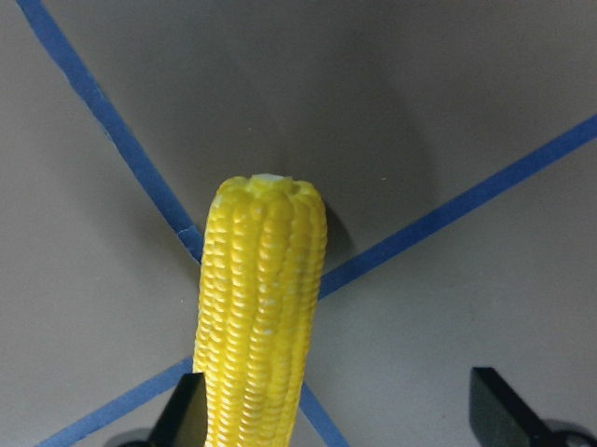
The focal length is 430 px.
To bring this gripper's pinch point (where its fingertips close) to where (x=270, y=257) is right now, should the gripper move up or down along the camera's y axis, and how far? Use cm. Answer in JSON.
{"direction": "up", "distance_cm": 4.6}

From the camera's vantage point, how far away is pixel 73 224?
199mm

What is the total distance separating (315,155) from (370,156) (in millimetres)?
25

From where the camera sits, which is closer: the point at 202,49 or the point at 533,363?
the point at 202,49

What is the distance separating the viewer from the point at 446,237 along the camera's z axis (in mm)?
207

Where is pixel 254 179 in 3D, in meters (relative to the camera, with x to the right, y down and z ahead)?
(-0.018, -0.017, 0.164)

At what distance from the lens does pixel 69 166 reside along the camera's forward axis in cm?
19.3

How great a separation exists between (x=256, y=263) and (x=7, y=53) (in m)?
0.140

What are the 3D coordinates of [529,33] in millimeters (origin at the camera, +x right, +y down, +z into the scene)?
(99, -83, 188)

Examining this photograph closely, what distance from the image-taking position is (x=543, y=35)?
0.617ft

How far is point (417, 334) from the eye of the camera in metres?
0.218

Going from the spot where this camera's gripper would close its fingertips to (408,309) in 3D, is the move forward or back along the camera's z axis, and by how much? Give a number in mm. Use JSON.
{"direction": "forward", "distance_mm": 54}

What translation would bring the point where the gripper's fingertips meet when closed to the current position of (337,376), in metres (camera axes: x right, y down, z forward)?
(0.006, 0.021, 0.061)

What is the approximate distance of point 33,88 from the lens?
0.185m

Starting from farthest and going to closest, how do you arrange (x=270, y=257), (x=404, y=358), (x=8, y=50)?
1. (x=404, y=358)
2. (x=8, y=50)
3. (x=270, y=257)

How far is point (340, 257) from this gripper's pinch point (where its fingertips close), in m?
0.063

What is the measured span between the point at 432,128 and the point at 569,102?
6.3cm

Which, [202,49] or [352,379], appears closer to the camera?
[202,49]

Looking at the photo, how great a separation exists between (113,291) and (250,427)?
92mm

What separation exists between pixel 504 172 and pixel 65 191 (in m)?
0.201

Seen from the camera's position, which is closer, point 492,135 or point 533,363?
point 492,135

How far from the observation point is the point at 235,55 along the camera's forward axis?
0.186 m

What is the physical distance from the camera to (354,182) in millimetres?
200

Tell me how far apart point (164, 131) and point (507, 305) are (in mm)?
185

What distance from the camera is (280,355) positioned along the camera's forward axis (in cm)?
16.7

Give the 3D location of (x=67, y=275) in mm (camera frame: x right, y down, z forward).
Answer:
(-112, 25, 205)

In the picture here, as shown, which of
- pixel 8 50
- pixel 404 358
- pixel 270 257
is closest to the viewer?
pixel 270 257
